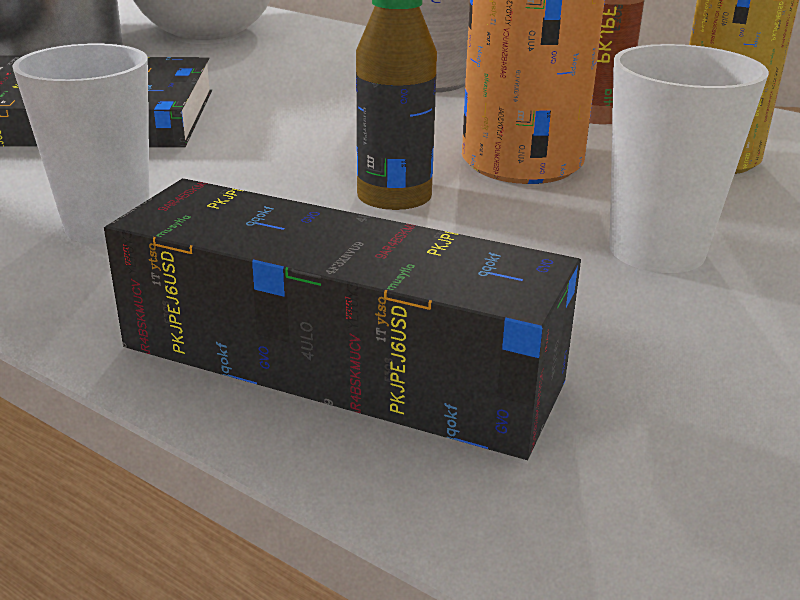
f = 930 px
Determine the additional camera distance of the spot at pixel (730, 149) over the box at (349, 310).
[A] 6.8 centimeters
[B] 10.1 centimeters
B
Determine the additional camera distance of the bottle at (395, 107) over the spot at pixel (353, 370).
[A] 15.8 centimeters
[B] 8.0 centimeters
A
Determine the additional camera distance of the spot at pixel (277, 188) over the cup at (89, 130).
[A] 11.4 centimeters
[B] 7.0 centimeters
A
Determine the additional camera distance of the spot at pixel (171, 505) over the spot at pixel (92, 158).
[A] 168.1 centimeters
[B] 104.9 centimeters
B
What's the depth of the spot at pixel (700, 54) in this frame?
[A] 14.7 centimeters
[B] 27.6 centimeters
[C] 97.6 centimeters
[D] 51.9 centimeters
D
